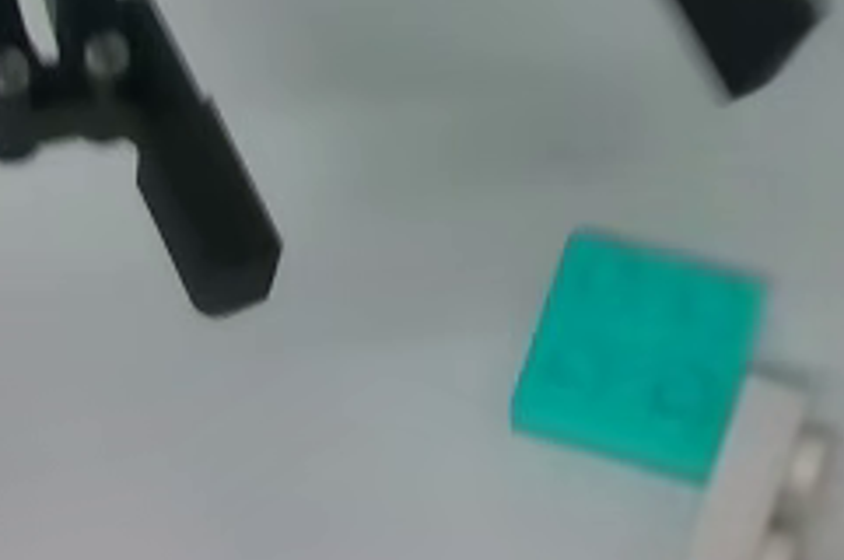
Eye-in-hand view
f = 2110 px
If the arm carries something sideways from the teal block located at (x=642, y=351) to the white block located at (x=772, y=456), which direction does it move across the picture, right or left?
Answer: Right
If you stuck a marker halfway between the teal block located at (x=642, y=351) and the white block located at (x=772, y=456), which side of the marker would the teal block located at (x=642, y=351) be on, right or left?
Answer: Left
